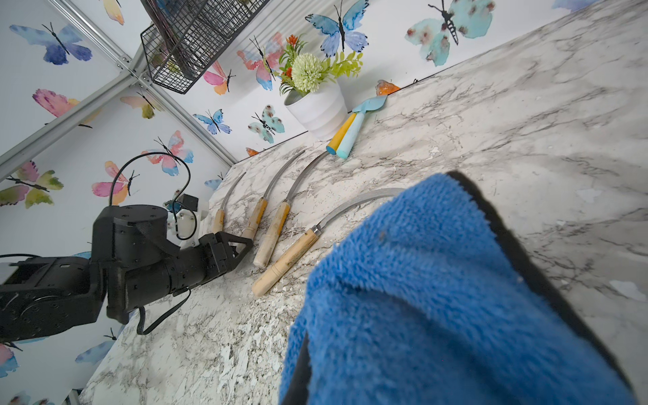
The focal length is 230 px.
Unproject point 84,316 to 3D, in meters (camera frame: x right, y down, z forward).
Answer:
(-0.255, 0.114, 0.240)

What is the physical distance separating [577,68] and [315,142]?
0.452 meters

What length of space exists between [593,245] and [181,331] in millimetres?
586

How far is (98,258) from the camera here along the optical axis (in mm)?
248

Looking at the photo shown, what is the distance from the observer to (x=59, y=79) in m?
0.588

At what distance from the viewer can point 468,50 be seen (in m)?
0.428

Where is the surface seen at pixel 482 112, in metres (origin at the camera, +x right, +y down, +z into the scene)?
(0.223, -0.117, 0.321)

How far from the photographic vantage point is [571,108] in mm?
252

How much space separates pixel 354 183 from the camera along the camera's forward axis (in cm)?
39.4

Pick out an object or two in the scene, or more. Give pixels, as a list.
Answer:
- blue rag (437, 297)

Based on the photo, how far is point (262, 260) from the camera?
0.387 m

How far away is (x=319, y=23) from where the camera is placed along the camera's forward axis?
19.05 inches

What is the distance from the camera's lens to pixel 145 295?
0.902 feet

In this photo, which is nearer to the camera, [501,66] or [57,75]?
[501,66]

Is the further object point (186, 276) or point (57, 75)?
point (57, 75)

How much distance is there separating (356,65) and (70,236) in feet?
2.605

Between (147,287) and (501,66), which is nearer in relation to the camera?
(147,287)

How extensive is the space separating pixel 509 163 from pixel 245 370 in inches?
15.86
